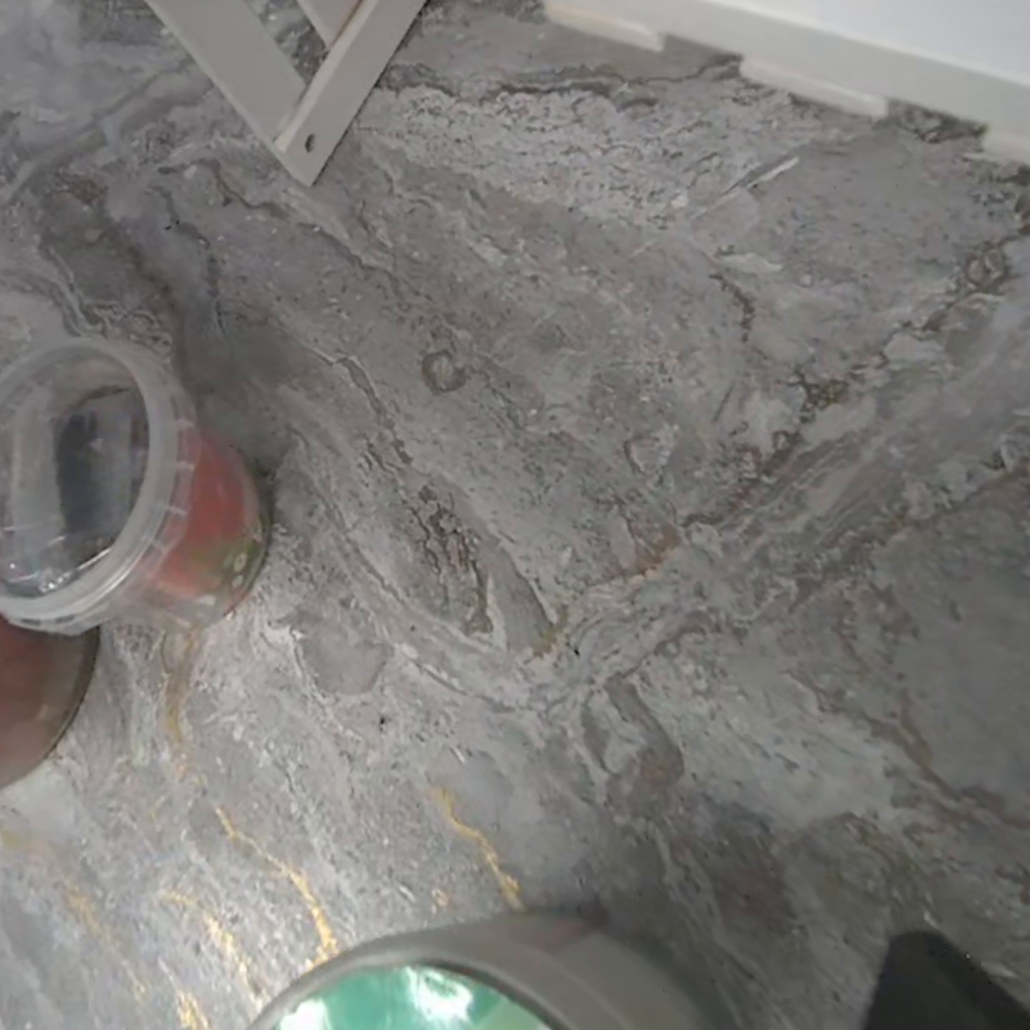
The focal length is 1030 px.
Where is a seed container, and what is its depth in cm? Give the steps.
Pixel: (80, 483)
Endpoints: (88, 337), (117, 620)
Size in the image = sqrt((117 - 88)**2 + (620 - 337)**2) = 284 px
Real size ~ 6.8 cm
Distance from the camera = focal length * real size / size in the image = 1030 * 6.8 / 284 = 24.7 cm
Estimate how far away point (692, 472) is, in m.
0.26
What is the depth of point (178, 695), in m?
0.29
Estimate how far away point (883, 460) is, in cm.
24.3
